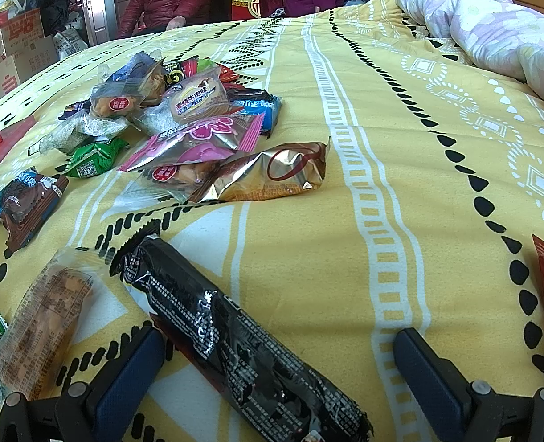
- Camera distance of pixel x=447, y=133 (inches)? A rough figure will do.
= 8
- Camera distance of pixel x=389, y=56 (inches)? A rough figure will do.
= 16
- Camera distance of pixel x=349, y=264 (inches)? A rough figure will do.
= 4
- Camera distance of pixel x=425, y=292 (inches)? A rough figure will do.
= 4
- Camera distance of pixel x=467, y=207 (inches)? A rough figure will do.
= 5
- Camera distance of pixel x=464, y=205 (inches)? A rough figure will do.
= 5
